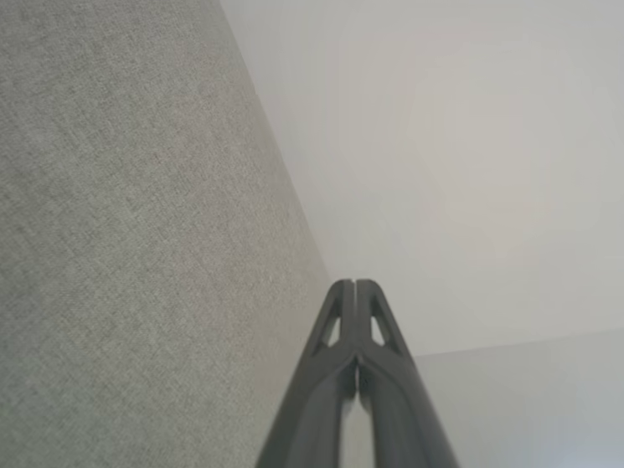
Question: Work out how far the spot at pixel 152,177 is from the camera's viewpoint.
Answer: About 22.1 centimetres.

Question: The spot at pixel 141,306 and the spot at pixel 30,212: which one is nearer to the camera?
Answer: The spot at pixel 30,212.

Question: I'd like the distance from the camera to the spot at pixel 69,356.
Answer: About 16.4 centimetres.

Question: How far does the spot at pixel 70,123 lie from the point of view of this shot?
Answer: About 18.1 centimetres.

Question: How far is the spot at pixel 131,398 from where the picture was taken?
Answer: About 18.7 centimetres.

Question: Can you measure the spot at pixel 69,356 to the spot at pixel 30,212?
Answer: About 5.6 centimetres.

